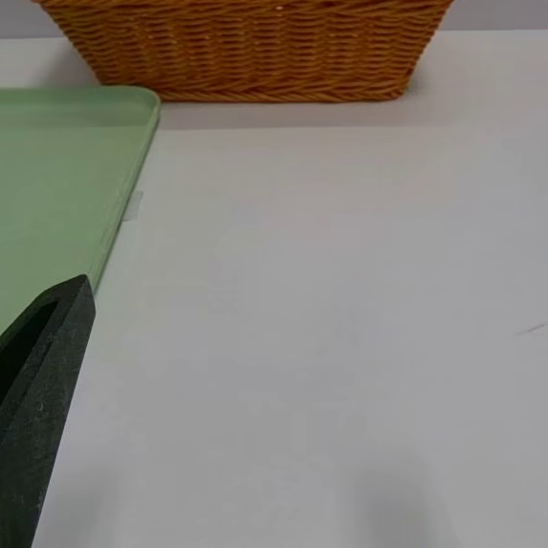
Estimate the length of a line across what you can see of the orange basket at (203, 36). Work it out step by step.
Actual span ≈ 24.2 cm
Opposite edges: (68, 37), (430, 37)
Span in the image = 430 − 68 = 362 px
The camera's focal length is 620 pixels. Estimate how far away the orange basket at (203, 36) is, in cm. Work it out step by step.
Depth = focal length × actual span / span in the image = 620 × 24.2 / 362 = 41.4 cm
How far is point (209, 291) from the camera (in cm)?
29.3
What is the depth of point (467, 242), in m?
0.317
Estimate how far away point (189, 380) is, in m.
0.251
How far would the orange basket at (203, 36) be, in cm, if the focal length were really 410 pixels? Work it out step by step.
Depth = focal length × actual span / span in the image = 410 × 24.2 / 362 = 27.4 cm
